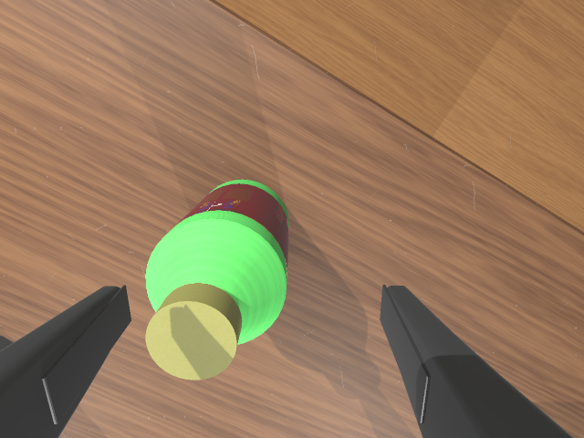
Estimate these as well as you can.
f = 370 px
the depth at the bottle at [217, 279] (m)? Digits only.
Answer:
0.134
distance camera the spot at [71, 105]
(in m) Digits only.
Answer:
0.227
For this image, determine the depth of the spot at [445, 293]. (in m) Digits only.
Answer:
0.262
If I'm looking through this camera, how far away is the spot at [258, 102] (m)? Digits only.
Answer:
0.226
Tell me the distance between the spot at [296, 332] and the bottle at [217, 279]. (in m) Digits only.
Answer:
0.154
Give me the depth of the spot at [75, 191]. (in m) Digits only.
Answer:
0.242
